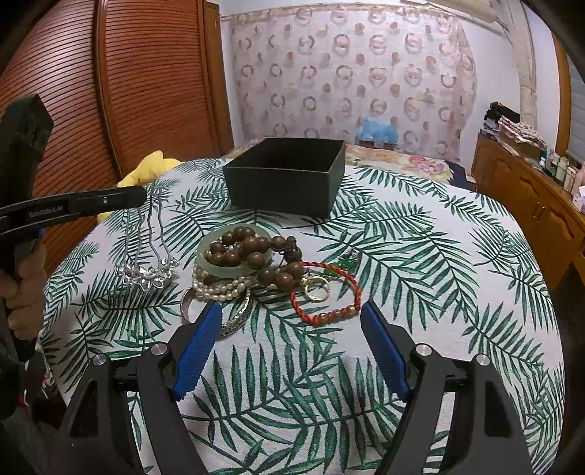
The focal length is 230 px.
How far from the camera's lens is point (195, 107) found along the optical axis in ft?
3.41

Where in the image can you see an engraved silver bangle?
[238,318]

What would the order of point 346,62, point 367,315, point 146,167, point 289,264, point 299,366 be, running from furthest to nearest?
point 346,62, point 146,167, point 289,264, point 299,366, point 367,315

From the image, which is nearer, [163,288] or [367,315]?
[367,315]

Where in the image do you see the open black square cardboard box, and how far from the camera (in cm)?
(289, 174), 22.4 cm

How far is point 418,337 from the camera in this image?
136mm

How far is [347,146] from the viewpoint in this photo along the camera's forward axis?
131.4 centimetres

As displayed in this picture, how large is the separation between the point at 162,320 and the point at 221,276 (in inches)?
2.65

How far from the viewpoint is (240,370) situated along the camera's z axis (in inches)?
5.19

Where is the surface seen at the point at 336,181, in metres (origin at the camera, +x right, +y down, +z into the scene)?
(0.055, -0.080, 0.265)

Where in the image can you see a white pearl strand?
[216, 288]

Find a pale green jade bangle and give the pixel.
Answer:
(205, 256)

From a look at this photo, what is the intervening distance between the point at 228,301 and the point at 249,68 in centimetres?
236.0

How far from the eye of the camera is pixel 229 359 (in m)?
0.14

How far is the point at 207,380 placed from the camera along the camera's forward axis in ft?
0.41

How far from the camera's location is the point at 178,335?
0.264 ft

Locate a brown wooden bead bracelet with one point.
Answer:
(252, 252)

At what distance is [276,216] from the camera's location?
0.26 meters

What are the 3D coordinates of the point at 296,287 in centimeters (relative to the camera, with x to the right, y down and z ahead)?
(0.4, 3.3, 18.2)

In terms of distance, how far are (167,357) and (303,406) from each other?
3.53 inches

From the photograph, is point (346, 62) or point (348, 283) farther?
point (346, 62)

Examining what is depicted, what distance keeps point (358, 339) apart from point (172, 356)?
12.0 cm

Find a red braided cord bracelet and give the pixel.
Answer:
[329,292]
